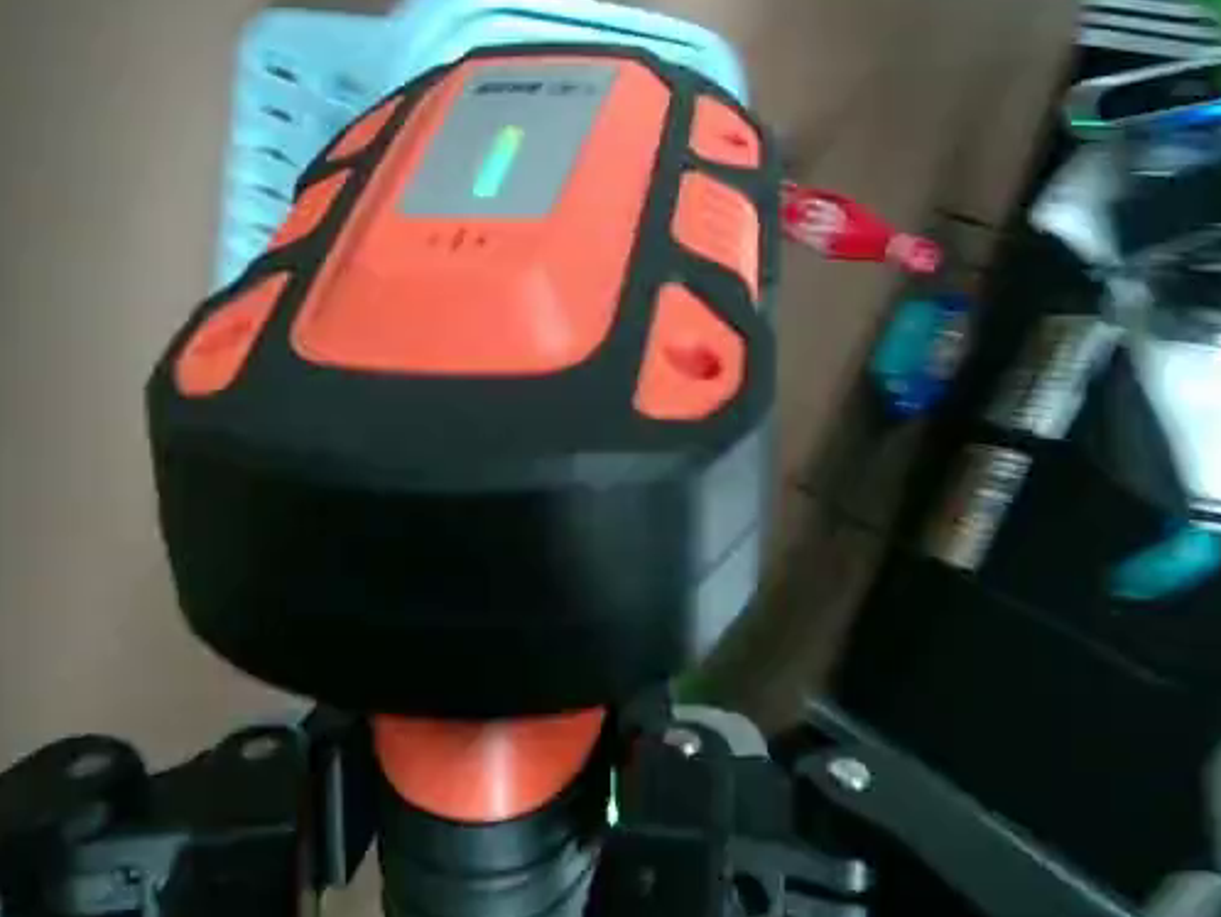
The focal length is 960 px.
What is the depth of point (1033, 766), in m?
1.38
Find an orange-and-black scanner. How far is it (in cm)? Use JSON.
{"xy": [459, 437], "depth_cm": 7.9}
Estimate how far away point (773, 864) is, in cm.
10.2
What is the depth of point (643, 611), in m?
0.08
